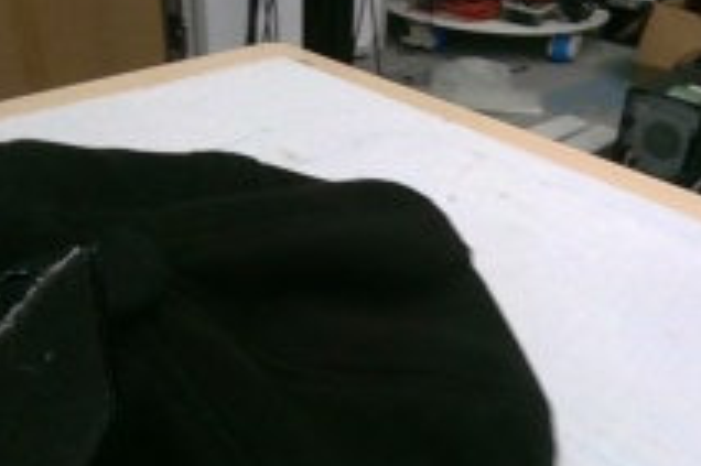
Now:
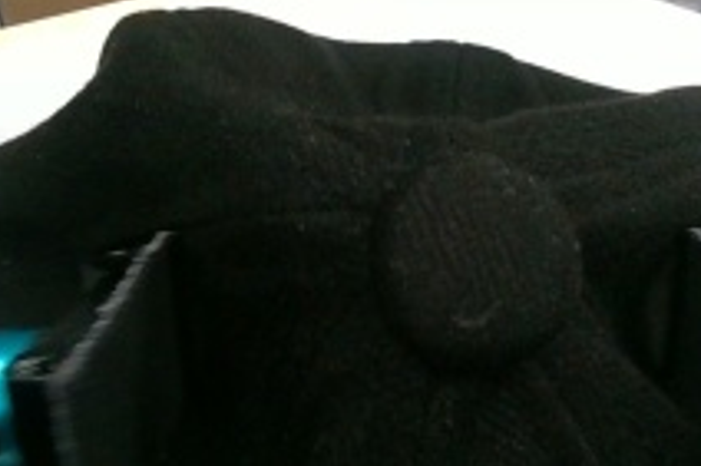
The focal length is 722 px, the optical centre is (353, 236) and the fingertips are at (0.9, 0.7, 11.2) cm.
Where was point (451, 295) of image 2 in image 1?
[100, 291]
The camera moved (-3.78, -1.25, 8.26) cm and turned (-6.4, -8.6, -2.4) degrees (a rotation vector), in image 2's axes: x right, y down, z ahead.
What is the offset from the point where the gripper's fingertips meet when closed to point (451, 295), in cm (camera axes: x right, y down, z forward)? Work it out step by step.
Same point in image 1: (100, 291)
Lens distortion: small
Corrected for the turn = (100, 291) rotated by (6.4, 8.6, 2.4) degrees = (216, 202)
Parallax in x = 216 − 451 = -235 px
Pixels from centre = 216 − 353 = -137 px
Depth = (focal length × move right − pixels from centre × move ahead) / parallax = (722 × (-3.78) − (-137) × 8.26) / (-235) = (-2729.16 − (-1131.62)) / (-235) = -1597.54 / (-235) = 6.8 cm
Right of the camera = (x − centre x) × depth / focal length = (451 − 353) × 6.8 / 722 = 0.9 cm
Down from the camera = (y − centre y) × depth / focal length = (295 − 236) × 6.8 / 722 = 0.6 cm
Offset = (right, down, depth) − fingertips = (0.9, 0.6, 6.8) − (0.9, 0.7, 11.2) = (0.0, -0.1, -4.4) cm
Between the fingers? maybe
